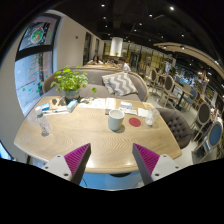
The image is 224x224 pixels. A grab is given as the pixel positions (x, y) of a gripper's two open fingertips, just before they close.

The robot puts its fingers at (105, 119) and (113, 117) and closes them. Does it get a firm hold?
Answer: Yes

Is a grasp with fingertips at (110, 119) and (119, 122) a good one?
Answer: No

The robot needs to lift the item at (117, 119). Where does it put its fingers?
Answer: [[108, 117], [124, 120]]

